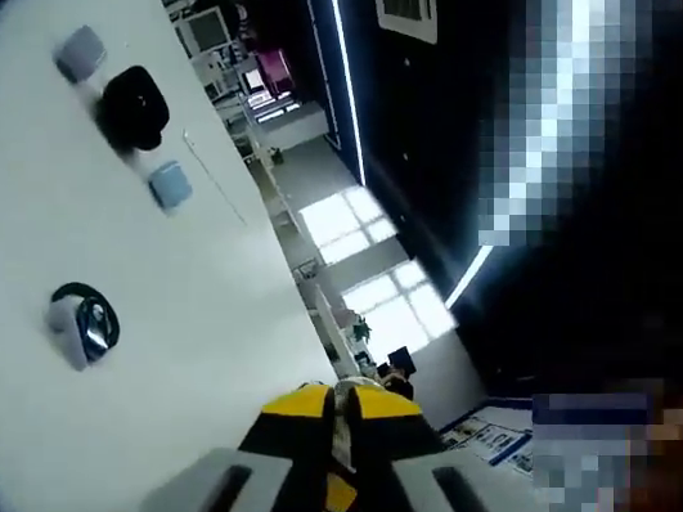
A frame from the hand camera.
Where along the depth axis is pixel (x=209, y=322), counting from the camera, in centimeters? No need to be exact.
25 centimeters.
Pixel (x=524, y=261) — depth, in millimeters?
2460 millimeters.
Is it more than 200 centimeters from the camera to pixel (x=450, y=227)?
Yes.
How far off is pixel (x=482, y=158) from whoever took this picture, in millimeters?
2315 millimeters.
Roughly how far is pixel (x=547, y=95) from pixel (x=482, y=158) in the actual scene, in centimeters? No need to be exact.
108 centimeters.
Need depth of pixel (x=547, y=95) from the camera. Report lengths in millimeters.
1246 millimeters.
